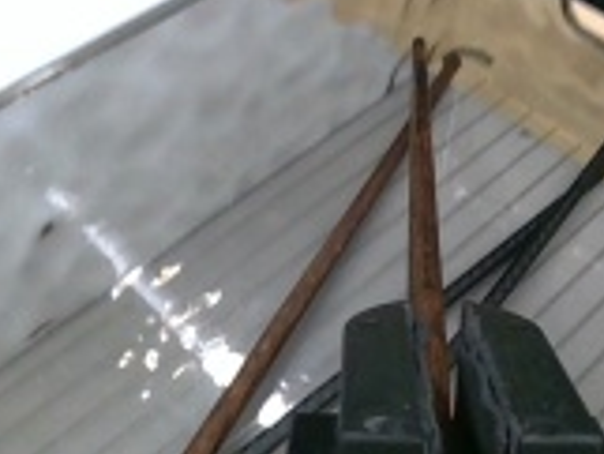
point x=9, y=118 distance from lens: 18cm
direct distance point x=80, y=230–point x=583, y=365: 14cm
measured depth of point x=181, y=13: 20cm
